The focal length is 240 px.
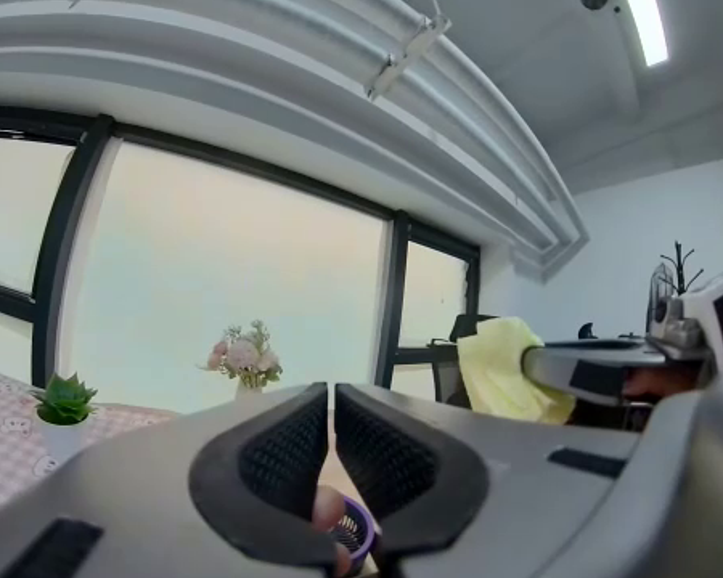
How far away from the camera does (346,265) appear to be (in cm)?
137.7

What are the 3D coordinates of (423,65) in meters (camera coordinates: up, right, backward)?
(0.821, 0.258, -0.683)

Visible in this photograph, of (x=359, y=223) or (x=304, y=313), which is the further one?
(x=359, y=223)

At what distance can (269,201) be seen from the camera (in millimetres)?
1128

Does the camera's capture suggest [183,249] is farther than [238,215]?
No

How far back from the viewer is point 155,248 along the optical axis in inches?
32.90

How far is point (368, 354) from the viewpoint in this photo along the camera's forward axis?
1449 millimetres

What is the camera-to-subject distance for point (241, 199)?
1.050m

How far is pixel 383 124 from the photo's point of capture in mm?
1048

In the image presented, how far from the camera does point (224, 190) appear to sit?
1.001 meters

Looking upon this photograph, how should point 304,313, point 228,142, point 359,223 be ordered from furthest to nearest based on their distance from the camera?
point 359,223 > point 304,313 > point 228,142

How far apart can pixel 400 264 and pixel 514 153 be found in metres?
0.918

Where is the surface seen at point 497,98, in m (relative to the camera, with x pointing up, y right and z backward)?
(0.767, 0.591, -0.779)

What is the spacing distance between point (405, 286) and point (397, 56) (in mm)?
1240

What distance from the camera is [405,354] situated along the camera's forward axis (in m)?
1.542

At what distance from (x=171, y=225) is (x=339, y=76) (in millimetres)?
986

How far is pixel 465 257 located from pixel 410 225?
672mm
